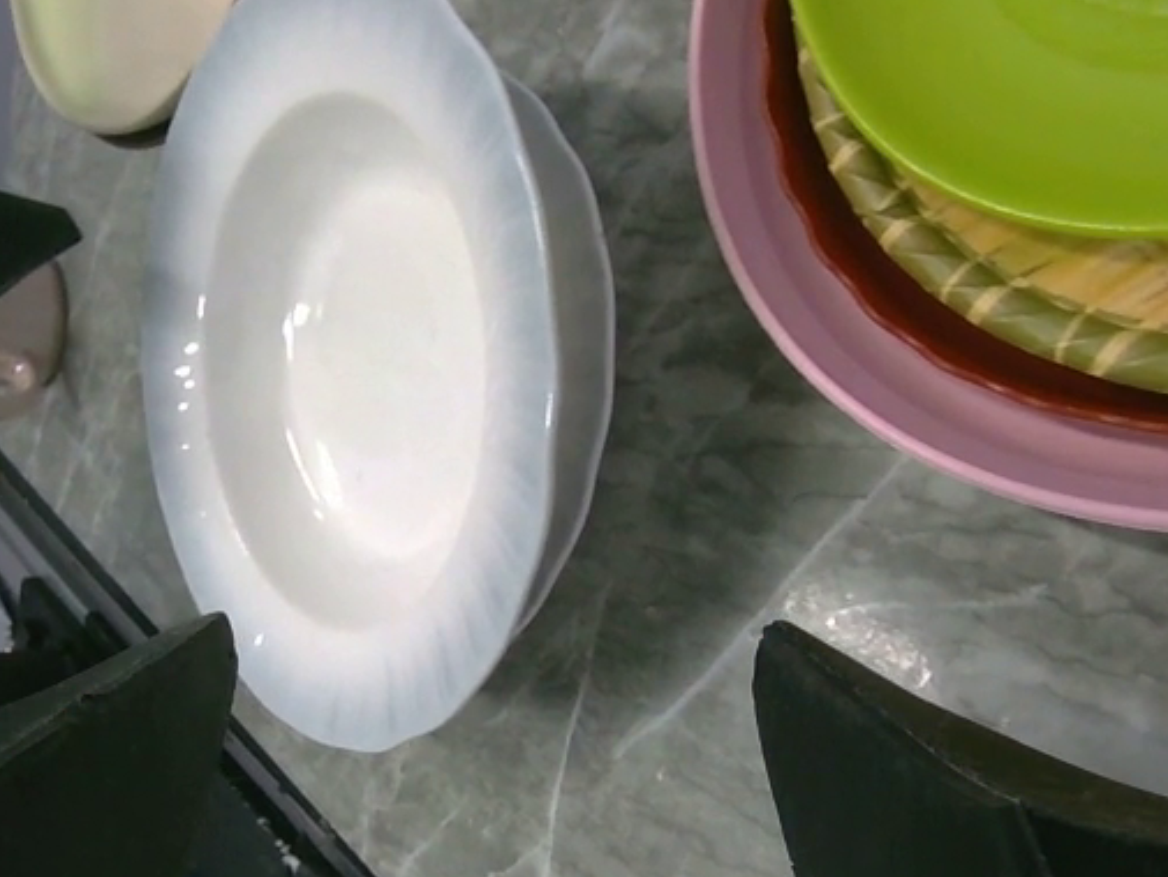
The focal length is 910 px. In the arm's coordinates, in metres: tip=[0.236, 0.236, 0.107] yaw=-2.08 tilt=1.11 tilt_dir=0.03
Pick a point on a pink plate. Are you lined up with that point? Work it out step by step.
Pink plate: pixel (1166, 484)
Spot straight below the gripper: (790, 606)
Offset right in the picture ~ 0.080 m
Offset up in the picture ~ 0.025 m
Picture right, in the arm's axes = (cos(yaw), sin(yaw)) = (cos(-2.08), sin(-2.08)) = (-0.487, -0.873)
Picture up, in the arm's axes = (-sin(yaw), cos(yaw)) = (0.873, -0.487)
Move = offset right * picture right + offset up * picture up = 0.080 * (-0.487, -0.873) + 0.025 * (0.873, -0.487) = (-0.017, -0.082) m
Goal = tip + move = (0.236, 0.236) + (-0.017, -0.082) = (0.219, 0.154) m
Length of the move = sqrt((-0.017)**2 + (-0.082)**2) = 0.084 m
Lined up (within 0.02 m)? 0.084 >= 0.02, so no
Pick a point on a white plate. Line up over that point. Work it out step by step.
White plate: pixel (355, 403)
Spot straight below the gripper: (790, 606)
Offset right in the picture ~ -0.134 m
Offset up in the picture ~ 0.057 m
Picture right, in the arm's axes = (cos(yaw), sin(yaw)) = (cos(-2.08), sin(-2.08)) = (-0.487, -0.873)
Picture up, in the arm's axes = (-sin(yaw), cos(yaw)) = (0.873, -0.487)
Move = offset right * picture right + offset up * picture up = -0.134 * (-0.487, -0.873) + 0.057 * (0.873, -0.487) = (0.115, 0.089) m
Goal = tip + move = (0.236, 0.236) + (0.115, 0.089) = (0.351, 0.325) m
Length of the move = sqrt(0.115**2 + 0.089**2) = 0.145 m
Lined up to begin with (within 0.02 m)? 0.145 >= 0.02, so no
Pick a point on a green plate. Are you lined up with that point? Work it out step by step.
Green plate: pixel (1065, 102)
Spot straight below the gripper: (790, 606)
Offset right in the picture ~ 0.067 m
Offset up in the picture ~ 0.089 m
Picture right, in the arm's axes = (cos(yaw), sin(yaw)) = (cos(-2.08), sin(-2.08)) = (-0.487, -0.873)
Picture up, in the arm's axes = (-sin(yaw), cos(yaw)) = (0.873, -0.487)
Move = offset right * picture right + offset up * picture up = 0.067 * (-0.487, -0.873) + 0.089 * (0.873, -0.487) = (0.045, -0.102) m
Goal = tip + move = (0.236, 0.236) + (0.045, -0.102) = (0.281, 0.134) m
Length of the move = sqrt(0.045**2 + (-0.102)**2) = 0.111 m
Lined up (within 0.02 m)? 0.111 >= 0.02, so no
